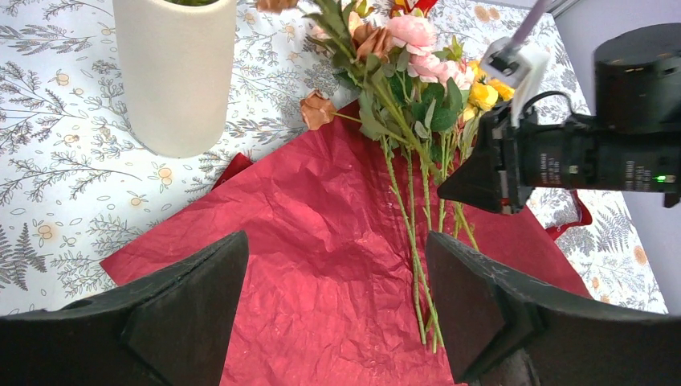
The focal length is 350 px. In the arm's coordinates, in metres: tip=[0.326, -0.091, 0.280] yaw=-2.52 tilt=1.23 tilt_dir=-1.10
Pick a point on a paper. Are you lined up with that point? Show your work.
Paper: pixel (324, 331)
Going straight down, the gripper lands at: (242, 284)
Offset right in the image ≈ 0.096 m
Offset up in the image ≈ -0.049 m
Image right, in the arm's axes = (cos(yaw), sin(yaw)) = (cos(-2.52), sin(-2.52)) = (-0.813, -0.582)
Image up, in the arm's axes = (-sin(yaw), cos(yaw)) = (0.582, -0.813)
Move = offset right × image right + offset up × image up = 0.096 × (-0.813, -0.582) + (-0.049) × (0.582, -0.813) = (-0.107, -0.016) m
Goal = tip + move = (0.326, -0.091) + (-0.107, -0.016) = (0.219, -0.107) m
Length of the move = √((-0.107)² + (-0.016)²) = 0.108 m
Lined up (within 0.02 m)? 0.108 ≥ 0.02, so no
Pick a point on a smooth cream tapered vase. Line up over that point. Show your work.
Smooth cream tapered vase: pixel (176, 38)
Going straight down, the gripper lands at: (242, 284)
Offset right in the image ≈ -0.085 m
Offset up in the image ≈ 0.139 m
Image right, in the arm's axes = (cos(yaw), sin(yaw)) = (cos(-2.52), sin(-2.52)) = (-0.813, -0.582)
Image up, in the arm's axes = (-sin(yaw), cos(yaw)) = (0.582, -0.813)
Move = offset right × image right + offset up × image up = -0.085 × (-0.813, -0.582) + 0.139 × (0.582, -0.813) = (0.150, -0.064) m
Goal = tip + move = (0.326, -0.091) + (0.150, -0.064) = (0.476, -0.155) m
Length of the move = √(0.150² + (-0.064)²) = 0.163 m
Already lined up (within 0.02 m)? 0.163 ≥ 0.02, so no
